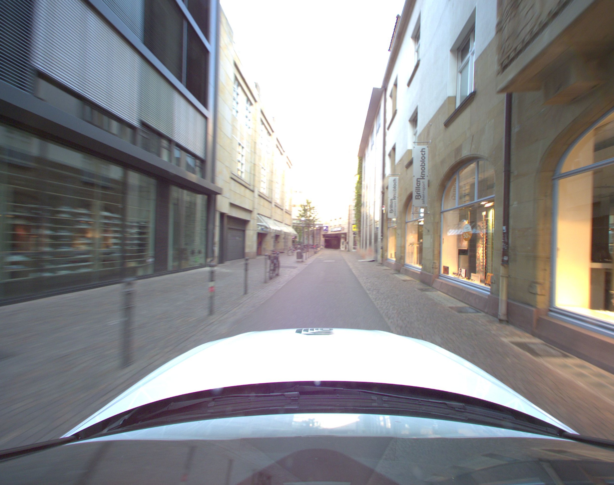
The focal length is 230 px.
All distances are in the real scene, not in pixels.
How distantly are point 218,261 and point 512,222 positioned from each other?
13052mm

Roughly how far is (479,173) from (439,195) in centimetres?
136

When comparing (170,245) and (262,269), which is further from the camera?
(262,269)

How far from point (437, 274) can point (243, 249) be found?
14.8 meters

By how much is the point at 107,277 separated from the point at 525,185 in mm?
11816

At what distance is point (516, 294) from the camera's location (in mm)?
4132

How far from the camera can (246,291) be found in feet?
22.0

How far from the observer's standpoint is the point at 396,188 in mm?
12074

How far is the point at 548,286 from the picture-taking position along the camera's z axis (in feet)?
12.2

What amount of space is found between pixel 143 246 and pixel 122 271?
60.7 inches

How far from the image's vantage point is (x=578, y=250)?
3.75m

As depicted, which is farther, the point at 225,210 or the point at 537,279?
the point at 225,210

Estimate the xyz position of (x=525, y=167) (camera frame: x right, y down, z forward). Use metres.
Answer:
(3.71, -1.26, 3.97)

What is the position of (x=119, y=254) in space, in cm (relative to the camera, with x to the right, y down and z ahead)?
(-610, 41, 729)

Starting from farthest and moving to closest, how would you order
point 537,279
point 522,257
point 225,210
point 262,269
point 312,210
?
point 312,210, point 225,210, point 262,269, point 522,257, point 537,279

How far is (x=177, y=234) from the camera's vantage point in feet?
40.4

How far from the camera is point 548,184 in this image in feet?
12.3

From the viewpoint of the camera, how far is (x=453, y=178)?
6.95 m

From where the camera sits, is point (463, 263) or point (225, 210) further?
point (225, 210)

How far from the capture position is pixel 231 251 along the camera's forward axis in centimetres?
1663

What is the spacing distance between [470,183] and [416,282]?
3.72 m

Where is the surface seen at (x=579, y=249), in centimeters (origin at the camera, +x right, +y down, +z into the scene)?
(436, 13, 374)

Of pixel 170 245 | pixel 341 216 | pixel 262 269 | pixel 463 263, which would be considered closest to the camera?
pixel 463 263
